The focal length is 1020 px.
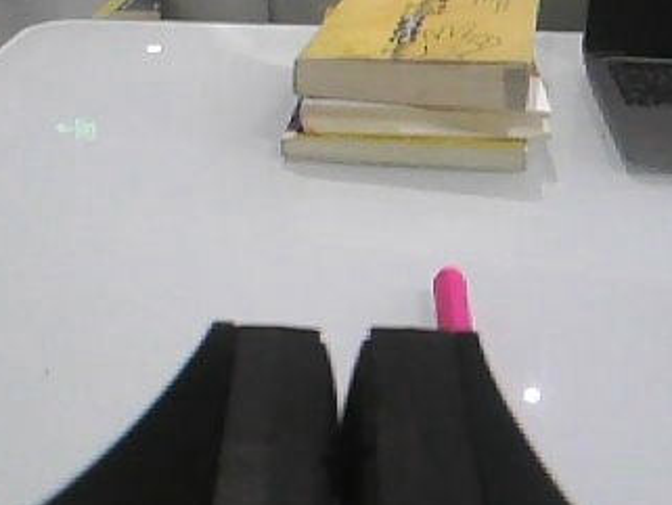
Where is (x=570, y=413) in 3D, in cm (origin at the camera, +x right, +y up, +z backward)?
(9.5, -6.5, -42.4)

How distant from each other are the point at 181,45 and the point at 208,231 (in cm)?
34.3

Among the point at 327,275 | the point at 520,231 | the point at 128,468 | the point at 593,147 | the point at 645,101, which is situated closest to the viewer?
the point at 128,468

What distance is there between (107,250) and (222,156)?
0.135 m

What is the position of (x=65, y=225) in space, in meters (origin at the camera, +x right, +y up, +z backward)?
(-0.149, 0.015, -0.568)

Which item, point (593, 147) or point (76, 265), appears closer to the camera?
point (76, 265)

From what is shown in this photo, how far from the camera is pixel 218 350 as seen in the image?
4.32 inches

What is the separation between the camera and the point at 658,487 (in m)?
0.387

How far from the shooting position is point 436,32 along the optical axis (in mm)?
665

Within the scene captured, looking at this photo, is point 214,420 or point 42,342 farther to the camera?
point 42,342

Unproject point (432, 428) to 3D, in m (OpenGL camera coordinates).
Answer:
(0.009, -0.016, -0.096)

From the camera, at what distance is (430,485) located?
8.7 centimetres

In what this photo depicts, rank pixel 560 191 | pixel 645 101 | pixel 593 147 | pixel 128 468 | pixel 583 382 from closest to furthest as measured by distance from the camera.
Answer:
pixel 128 468 < pixel 583 382 < pixel 560 191 < pixel 593 147 < pixel 645 101

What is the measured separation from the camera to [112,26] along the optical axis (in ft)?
2.964

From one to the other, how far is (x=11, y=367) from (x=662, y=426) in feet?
0.894

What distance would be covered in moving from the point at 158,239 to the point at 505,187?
0.684 ft

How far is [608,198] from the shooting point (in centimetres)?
59.9

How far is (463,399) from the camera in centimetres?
10.1

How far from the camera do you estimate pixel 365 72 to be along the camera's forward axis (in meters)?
0.623

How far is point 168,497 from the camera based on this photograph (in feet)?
0.275

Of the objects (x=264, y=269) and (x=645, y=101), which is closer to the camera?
(x=264, y=269)

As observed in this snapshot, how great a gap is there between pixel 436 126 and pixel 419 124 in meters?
0.010

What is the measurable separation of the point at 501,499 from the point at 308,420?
0.067 ft
